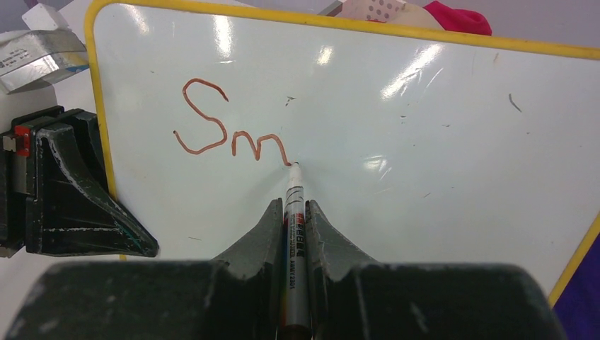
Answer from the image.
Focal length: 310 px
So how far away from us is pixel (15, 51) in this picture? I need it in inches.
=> 6.9 in
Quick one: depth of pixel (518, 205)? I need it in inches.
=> 8.0 in
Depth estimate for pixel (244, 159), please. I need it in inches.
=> 8.6 in
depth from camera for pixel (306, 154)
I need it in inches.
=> 8.2 in
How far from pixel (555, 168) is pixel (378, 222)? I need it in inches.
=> 4.5 in
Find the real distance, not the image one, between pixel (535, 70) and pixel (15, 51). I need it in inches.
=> 11.8 in
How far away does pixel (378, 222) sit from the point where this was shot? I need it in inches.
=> 8.6 in
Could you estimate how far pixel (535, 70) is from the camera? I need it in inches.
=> 6.9 in
